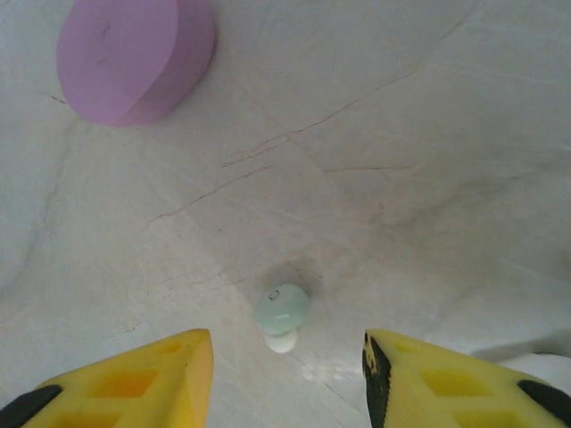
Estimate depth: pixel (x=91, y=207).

Approximately 16.8 cm.

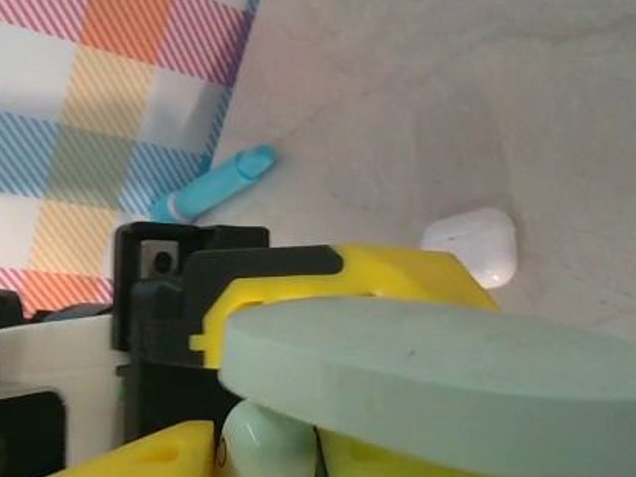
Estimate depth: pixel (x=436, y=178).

Approximately 39.9 cm.

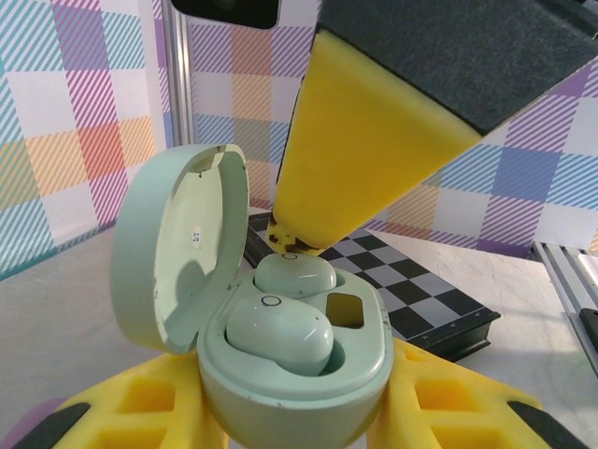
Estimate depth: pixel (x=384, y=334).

Approximately 7.5 cm.

